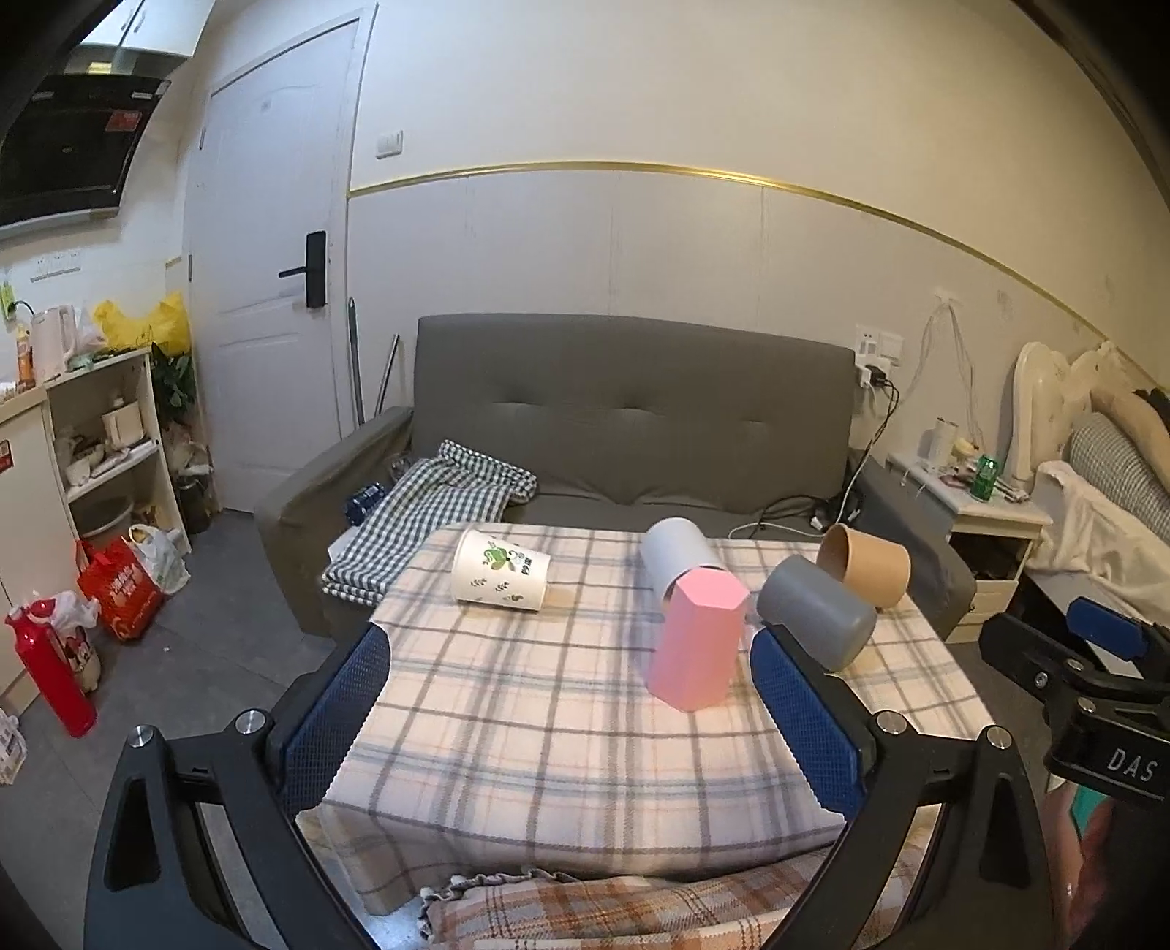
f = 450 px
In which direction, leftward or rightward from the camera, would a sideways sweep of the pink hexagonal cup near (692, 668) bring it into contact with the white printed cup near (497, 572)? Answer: leftward
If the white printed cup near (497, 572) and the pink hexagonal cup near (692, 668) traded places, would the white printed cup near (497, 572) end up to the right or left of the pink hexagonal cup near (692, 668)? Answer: right
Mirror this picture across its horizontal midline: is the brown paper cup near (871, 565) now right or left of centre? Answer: right
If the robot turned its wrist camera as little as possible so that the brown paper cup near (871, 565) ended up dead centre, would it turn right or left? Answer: right
